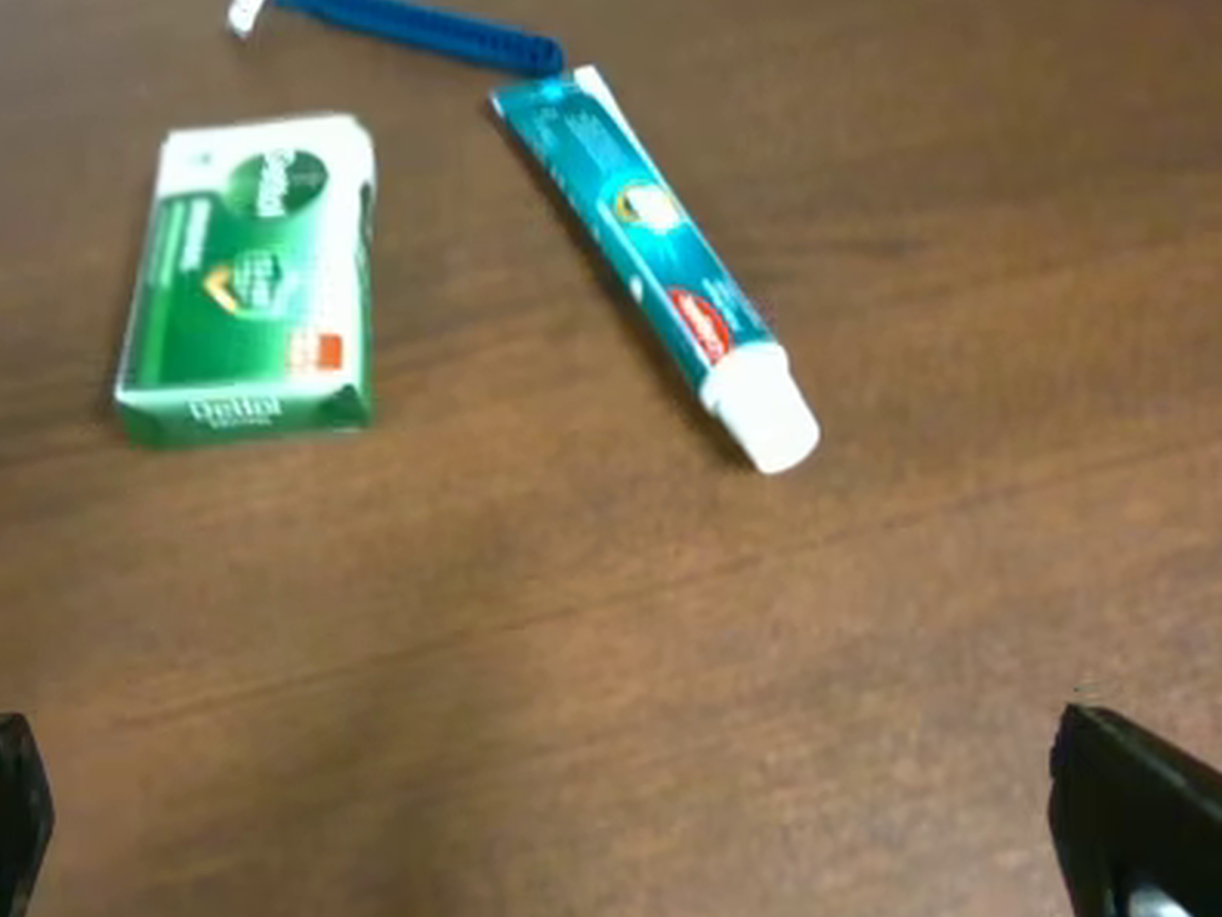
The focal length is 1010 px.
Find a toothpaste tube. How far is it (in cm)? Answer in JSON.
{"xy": [563, 112], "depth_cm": 29.3}
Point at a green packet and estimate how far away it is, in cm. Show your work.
Position in the image: (245, 350)
Edges: (141, 279), (370, 282)
Span in pixels = sqrt((370 - 141)**2 + (282 - 279)**2) = 229 px
Real span ~ 5.5 cm
Distance = focal length * real span / span in pixels = 1010 * 5.5 / 229 = 24.3 cm
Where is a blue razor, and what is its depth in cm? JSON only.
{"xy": [411, 23], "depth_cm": 32.5}
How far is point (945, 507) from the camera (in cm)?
23.0
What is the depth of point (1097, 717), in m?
0.089
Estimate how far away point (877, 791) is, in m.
0.197
